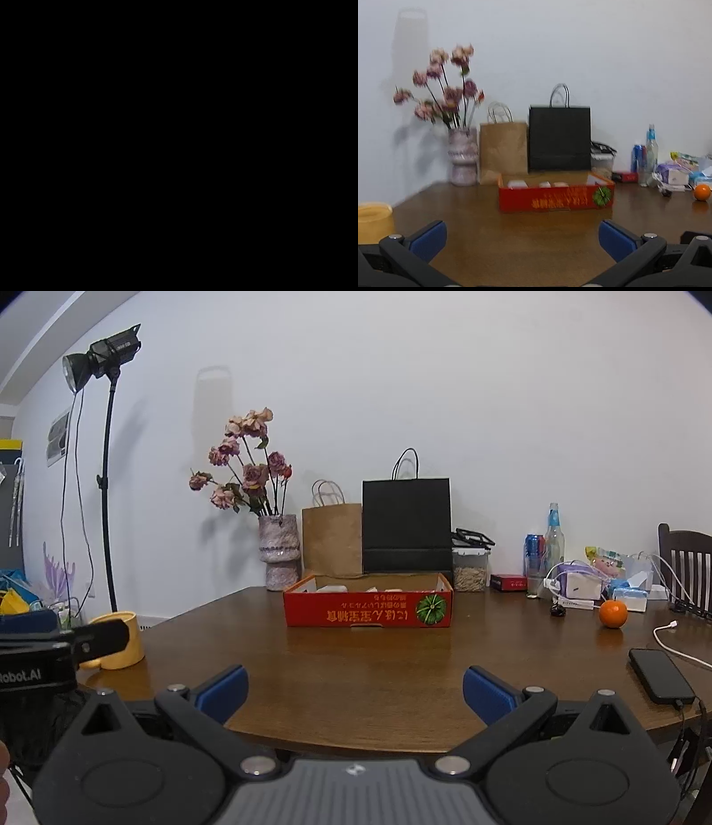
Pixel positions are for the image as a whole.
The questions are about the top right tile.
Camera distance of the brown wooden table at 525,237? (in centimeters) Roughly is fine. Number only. 46
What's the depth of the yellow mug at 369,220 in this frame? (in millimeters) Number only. 313
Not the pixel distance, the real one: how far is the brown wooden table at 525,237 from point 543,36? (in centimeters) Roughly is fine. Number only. 92
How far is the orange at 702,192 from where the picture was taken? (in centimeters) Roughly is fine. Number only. 65
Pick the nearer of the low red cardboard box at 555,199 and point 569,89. low red cardboard box at 555,199
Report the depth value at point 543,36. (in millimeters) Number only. 1055
